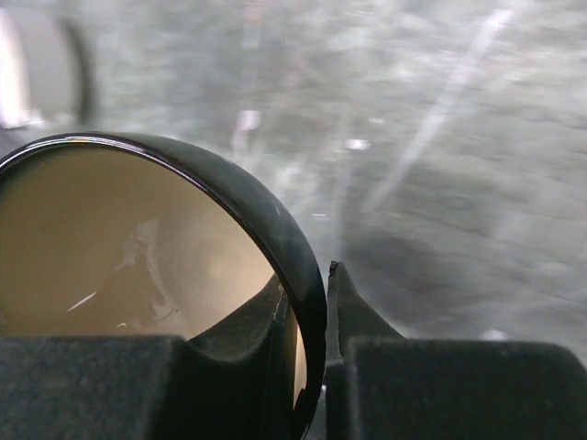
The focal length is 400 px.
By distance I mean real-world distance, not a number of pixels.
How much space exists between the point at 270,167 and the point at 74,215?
117mm

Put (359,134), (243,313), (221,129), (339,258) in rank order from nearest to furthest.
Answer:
(243,313) < (359,134) < (339,258) < (221,129)

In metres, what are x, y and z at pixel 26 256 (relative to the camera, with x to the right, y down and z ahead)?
(-0.090, 0.012, 0.142)

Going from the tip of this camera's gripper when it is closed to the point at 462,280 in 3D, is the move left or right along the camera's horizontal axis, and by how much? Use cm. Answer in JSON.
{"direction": "right", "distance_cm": 6.4}

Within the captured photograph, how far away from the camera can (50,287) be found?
148 mm

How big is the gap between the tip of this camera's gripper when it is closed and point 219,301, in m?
0.04

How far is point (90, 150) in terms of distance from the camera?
120 mm

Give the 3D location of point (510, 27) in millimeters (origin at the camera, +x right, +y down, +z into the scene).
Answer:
(78, -69, 135)

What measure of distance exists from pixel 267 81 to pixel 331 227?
0.09m

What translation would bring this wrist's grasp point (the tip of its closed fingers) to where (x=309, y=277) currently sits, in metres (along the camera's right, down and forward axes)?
(-0.004, -0.002, -0.038)

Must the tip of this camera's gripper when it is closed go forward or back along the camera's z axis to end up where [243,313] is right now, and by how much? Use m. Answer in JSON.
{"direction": "back", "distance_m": 0.054}

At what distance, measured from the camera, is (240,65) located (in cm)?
23.8

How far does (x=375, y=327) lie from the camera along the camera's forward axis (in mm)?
83

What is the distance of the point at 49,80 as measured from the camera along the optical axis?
0.36m

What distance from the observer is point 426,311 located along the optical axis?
0.18 meters

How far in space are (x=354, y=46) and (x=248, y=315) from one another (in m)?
0.14

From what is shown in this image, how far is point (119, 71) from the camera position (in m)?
0.34

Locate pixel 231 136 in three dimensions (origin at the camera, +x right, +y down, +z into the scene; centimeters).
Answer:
(-3.9, -5.3, 25.6)

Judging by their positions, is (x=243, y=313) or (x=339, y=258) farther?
(x=339, y=258)

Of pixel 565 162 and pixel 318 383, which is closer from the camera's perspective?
pixel 318 383

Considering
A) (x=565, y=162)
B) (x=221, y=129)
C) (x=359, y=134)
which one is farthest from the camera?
(x=221, y=129)

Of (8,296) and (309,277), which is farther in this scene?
(8,296)

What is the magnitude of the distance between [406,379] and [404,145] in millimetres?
154

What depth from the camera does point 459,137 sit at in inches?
6.10

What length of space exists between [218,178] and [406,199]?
0.10 meters

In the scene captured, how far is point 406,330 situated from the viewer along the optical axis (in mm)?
189

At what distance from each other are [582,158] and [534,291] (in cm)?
5.2
